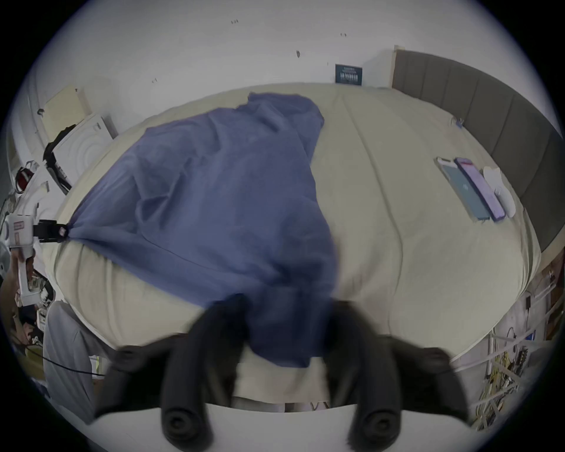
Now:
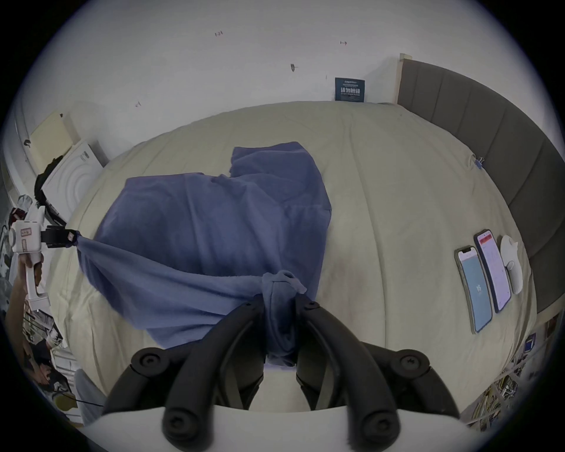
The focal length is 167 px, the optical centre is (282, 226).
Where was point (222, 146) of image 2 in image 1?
[237, 101]
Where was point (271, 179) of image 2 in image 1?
[278, 102]
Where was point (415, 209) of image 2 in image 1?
[393, 128]
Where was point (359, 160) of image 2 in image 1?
[347, 105]
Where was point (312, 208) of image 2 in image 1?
[308, 115]
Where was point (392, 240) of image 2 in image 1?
[373, 136]
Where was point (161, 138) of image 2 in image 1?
[175, 108]
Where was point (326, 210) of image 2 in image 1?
[319, 118]
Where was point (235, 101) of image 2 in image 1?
[245, 80]
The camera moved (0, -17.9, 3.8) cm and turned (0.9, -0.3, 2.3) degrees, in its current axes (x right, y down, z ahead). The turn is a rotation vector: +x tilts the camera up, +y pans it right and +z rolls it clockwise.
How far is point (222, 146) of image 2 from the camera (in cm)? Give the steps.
In image 1: (237, 101)
Lens distortion: too large to triangulate
Depth ≈ 40.5 cm
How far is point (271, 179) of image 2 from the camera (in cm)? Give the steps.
In image 1: (278, 102)
Lens distortion: too large to triangulate
Depth ≈ 25.4 cm
